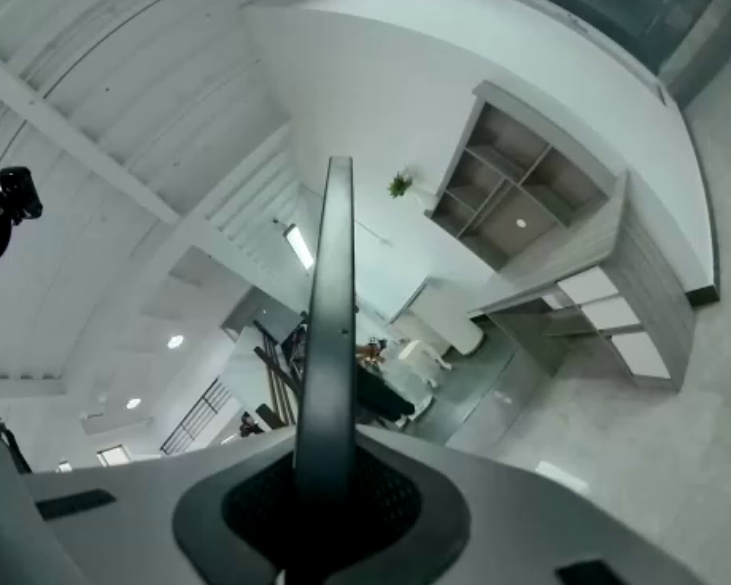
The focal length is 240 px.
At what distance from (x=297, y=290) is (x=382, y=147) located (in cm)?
389.7

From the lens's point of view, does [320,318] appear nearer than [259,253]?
Yes

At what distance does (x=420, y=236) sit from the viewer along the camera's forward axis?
2066mm

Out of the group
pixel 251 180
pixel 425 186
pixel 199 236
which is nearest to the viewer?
pixel 425 186

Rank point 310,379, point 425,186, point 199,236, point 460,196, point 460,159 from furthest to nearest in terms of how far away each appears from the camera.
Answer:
point 199,236 → point 425,186 → point 460,196 → point 460,159 → point 310,379

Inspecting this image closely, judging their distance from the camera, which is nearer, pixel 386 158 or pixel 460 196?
pixel 460 196

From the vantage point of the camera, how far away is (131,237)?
1.345 m

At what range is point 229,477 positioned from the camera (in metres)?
0.054

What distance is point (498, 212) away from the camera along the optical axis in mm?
1259

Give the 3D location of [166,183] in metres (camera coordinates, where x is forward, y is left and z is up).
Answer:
(1.353, 1.447, 0.846)

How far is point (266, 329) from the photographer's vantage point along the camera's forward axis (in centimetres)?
721.3

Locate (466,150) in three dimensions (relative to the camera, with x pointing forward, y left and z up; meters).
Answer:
(0.950, -0.448, 0.617)

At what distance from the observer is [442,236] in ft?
6.061

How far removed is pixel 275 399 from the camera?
378.1 cm

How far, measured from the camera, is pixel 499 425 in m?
1.329

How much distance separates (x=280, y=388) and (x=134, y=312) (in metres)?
3.428

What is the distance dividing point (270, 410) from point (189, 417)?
5.244m

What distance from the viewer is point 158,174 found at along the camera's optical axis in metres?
1.255

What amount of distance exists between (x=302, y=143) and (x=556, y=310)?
2431 mm

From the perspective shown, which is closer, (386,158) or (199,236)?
(386,158)

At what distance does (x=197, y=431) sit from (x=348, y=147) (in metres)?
8.362

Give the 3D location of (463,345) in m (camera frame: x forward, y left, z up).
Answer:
(2.083, -0.886, -0.468)

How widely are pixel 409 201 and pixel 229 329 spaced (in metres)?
6.765
